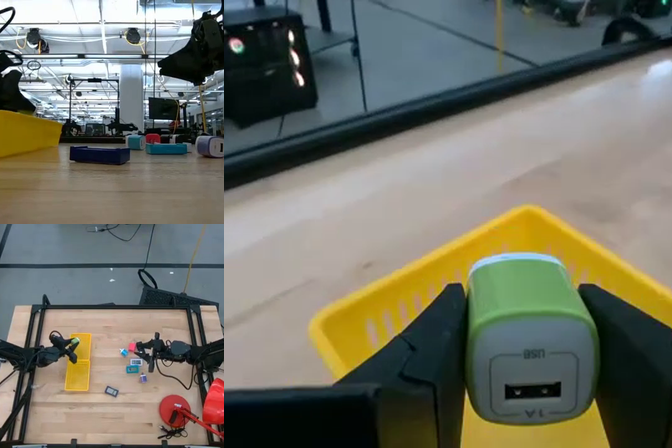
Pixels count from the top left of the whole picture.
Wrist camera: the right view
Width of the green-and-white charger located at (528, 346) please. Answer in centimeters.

2.8 cm

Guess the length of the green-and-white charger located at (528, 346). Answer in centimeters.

4.2 cm

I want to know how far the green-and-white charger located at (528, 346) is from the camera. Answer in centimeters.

8.5 cm

